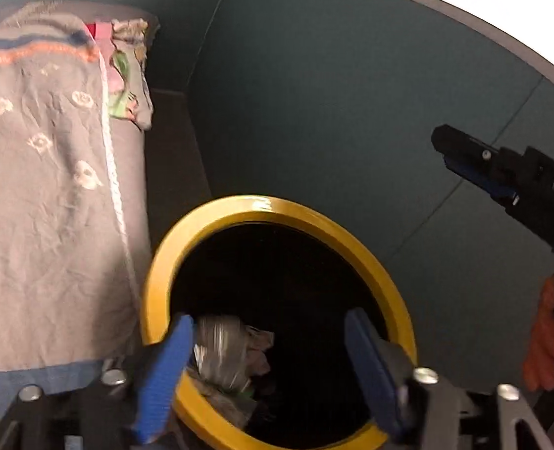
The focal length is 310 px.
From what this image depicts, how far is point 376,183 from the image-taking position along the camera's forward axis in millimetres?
482

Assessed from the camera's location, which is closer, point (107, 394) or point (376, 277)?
point (107, 394)

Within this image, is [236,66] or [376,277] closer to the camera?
[376,277]

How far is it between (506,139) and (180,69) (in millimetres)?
1618

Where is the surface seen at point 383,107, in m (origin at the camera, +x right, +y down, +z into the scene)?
(0.179, -0.198, 0.464)

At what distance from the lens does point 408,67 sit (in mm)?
413

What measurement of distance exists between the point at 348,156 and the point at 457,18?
0.32 meters

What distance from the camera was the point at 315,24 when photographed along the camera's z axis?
2.020ft

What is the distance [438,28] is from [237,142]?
0.71 metres

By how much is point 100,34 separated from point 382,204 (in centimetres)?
78.5

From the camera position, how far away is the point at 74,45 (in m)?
0.48

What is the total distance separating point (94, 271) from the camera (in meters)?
0.25

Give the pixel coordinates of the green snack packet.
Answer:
[224,365]

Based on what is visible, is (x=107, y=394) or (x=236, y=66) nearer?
(x=107, y=394)

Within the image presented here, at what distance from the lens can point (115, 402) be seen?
6.3 cm

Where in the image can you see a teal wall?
(343, 102)

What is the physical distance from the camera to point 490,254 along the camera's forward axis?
31.1 cm

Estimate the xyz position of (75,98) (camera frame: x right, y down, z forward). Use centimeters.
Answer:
(-31.7, -20.6, 37.5)

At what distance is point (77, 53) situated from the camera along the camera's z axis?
46.6 cm
